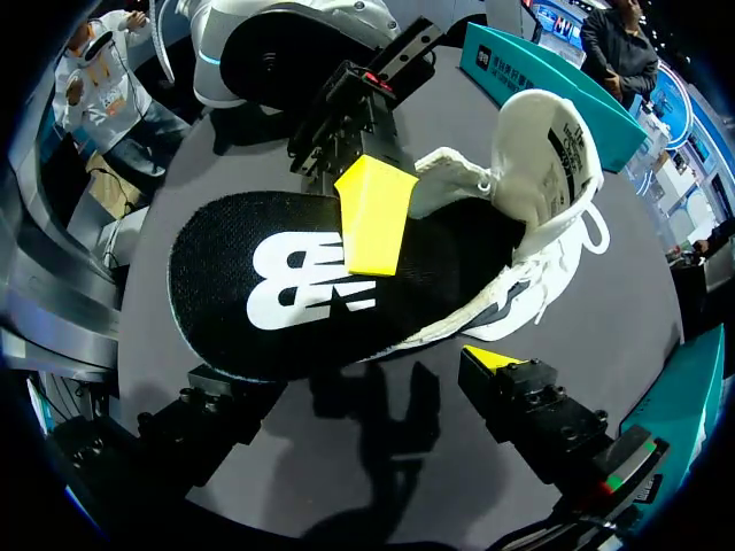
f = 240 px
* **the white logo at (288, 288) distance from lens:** 0.068 meters
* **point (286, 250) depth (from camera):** 0.071 meters
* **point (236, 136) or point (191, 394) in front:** point (191, 394)
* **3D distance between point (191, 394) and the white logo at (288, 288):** 0.051 meters
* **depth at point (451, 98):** 0.351 meters
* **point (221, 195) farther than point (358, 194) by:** 0.174 meters
